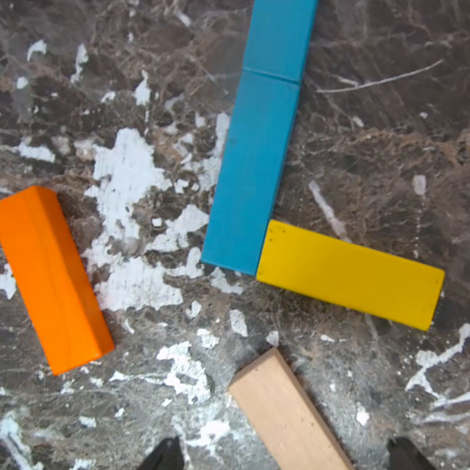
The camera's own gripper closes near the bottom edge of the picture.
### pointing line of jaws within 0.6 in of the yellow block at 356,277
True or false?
false

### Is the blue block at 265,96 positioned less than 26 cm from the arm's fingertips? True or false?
true

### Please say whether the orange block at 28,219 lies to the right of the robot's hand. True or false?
false

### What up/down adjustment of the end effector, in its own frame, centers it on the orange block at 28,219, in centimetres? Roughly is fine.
Move 4 cm up.

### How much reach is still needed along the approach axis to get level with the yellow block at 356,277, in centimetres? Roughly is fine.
It's 8 cm.

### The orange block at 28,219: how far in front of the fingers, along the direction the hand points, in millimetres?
93 mm.

